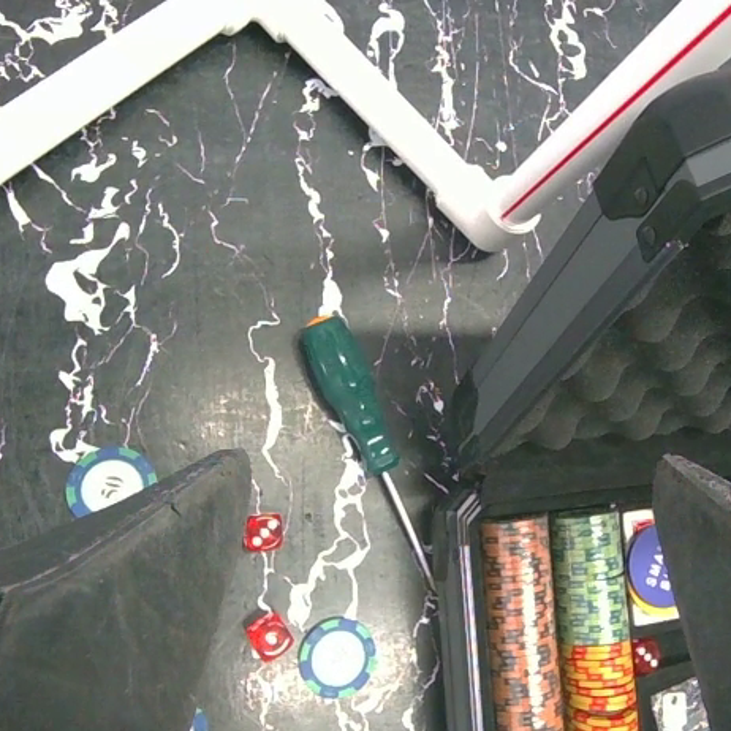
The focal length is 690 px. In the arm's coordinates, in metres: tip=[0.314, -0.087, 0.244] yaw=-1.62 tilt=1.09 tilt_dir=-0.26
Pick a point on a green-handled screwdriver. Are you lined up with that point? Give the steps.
Green-handled screwdriver: at (345, 397)
Going straight down, the gripper lands at: (291, 491)
Gap right in the image ~ 0.023 m
Gap up in the image ~ 0.047 m
Image right, in the arm's axes = (cos(yaw), sin(yaw)) = (cos(-1.62), sin(-1.62)) = (-0.049, -0.999)
Image up, in the arm's axes = (-sin(yaw), cos(yaw)) = (0.999, -0.049)
Move = gap right * image right + gap up * image up = 0.023 * (-0.049, -0.999) + 0.047 * (0.999, -0.049) = (0.046, -0.025) m
Goal = tip + move = (0.314, -0.087) + (0.046, -0.025) = (0.360, -0.112) m
Distance to move = sqrt(0.046**2 + (-0.025)**2) = 0.052 m
Lined up (within 0.02 m)? 0.052 >= 0.02, so no
